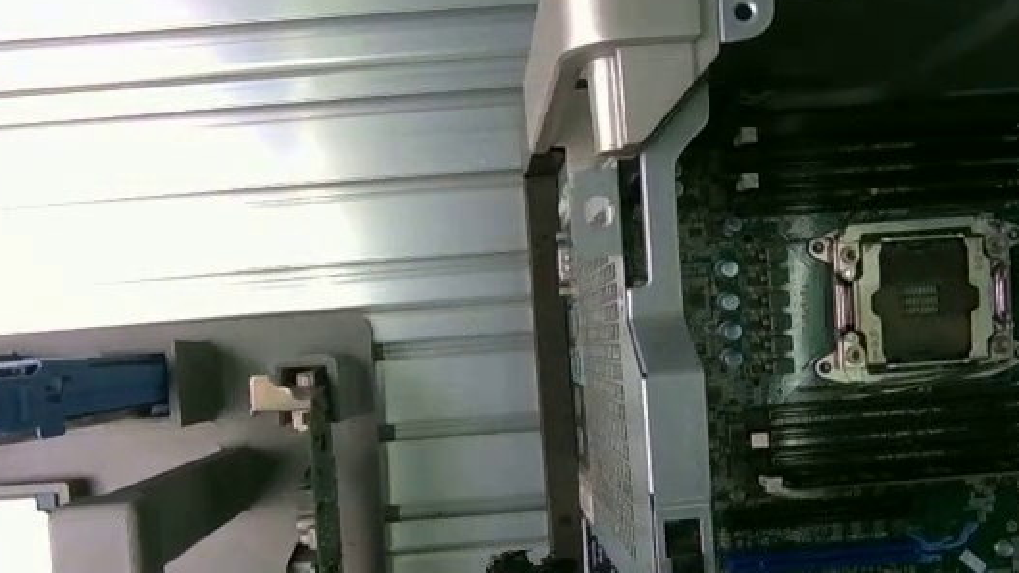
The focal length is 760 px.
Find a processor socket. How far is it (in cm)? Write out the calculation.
Position in the image: (919, 285)
Endpoints: (832, 305), (1011, 295)
Size in the image = sqrt((1011 - 832)^2 + (305 - 295)^2) = 179 px
True size ≈ 8.4 cm
Distance = focal length * true size / size in the image = 760 * 8.4 / 179 = 35.7 cm
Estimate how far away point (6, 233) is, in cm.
36.7
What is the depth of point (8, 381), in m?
0.215
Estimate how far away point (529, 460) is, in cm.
37.0
